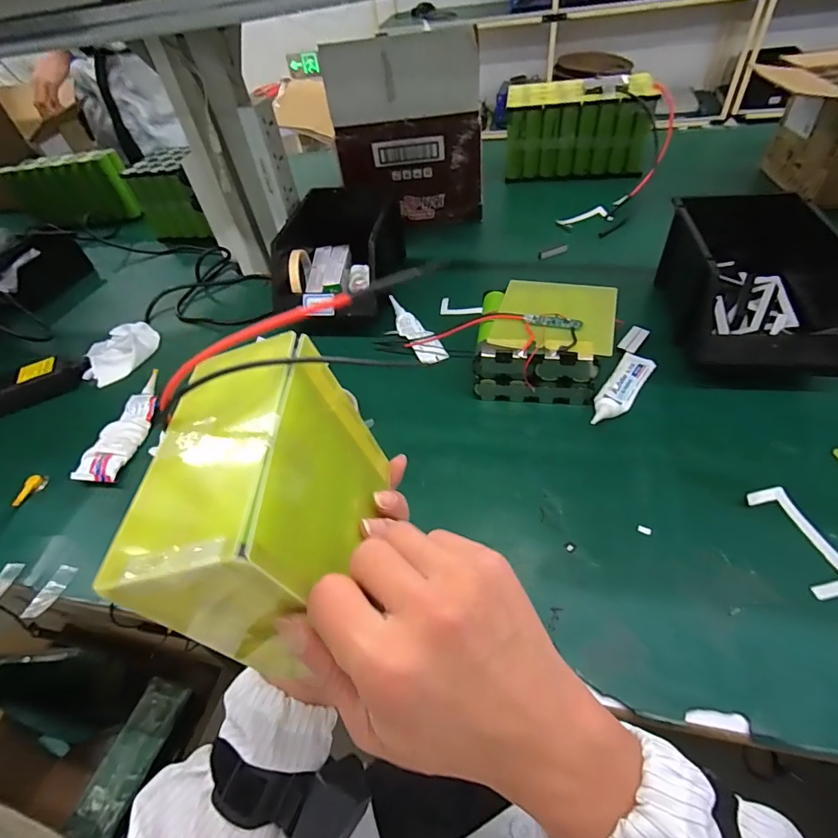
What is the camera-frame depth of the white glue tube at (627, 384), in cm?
52.5
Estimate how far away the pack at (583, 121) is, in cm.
91.4
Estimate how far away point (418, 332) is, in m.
0.640
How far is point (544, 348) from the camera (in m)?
0.521
